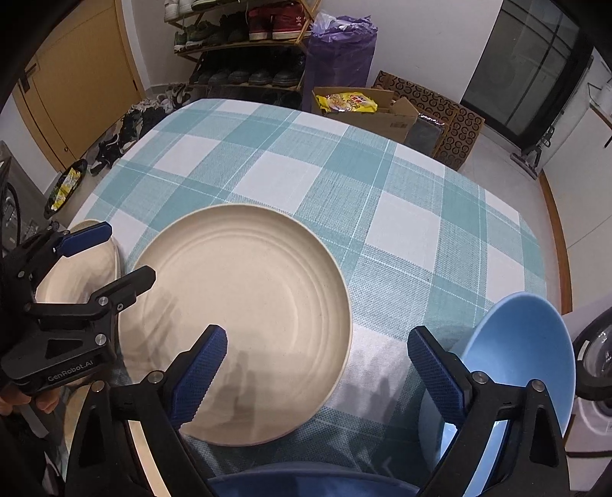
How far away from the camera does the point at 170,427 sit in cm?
4.4

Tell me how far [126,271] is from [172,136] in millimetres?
226

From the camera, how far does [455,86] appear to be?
62.3cm

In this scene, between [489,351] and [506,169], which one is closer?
[489,351]

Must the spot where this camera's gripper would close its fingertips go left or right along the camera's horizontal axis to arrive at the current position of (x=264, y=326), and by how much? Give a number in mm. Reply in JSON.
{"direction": "left", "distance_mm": 43}

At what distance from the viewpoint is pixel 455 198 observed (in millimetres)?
258

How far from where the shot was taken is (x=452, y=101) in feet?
2.18

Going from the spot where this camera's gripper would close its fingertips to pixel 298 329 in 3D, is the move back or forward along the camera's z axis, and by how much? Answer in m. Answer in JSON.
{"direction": "forward", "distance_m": 0.049}

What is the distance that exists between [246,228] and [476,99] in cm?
176.9

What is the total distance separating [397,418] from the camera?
15.7cm

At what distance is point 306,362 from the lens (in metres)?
0.17

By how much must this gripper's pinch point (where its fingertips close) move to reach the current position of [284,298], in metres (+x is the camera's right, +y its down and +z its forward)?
(-0.028, -0.009, 0.059)

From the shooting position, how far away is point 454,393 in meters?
0.06

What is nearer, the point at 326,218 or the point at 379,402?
the point at 379,402

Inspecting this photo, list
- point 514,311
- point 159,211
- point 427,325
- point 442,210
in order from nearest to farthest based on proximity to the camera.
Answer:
point 514,311 < point 427,325 < point 159,211 < point 442,210

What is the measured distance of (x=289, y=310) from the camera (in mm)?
184

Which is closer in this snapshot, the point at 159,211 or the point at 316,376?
the point at 316,376

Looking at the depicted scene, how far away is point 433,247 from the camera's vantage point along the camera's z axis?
22.5 centimetres

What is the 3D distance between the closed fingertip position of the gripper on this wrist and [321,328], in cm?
4.8

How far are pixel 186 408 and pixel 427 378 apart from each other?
0.10 metres

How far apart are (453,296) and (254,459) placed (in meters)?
0.23

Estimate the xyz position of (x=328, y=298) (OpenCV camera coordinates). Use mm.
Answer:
(9, 27, 181)

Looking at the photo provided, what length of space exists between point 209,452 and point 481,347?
0.25 meters

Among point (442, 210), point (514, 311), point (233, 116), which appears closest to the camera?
point (514, 311)

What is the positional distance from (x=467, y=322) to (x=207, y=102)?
1.688 feet

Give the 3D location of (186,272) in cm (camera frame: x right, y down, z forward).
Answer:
(-12.2, 0.7, 19.5)

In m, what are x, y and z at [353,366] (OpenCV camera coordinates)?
(0.029, 0.082, 0.174)
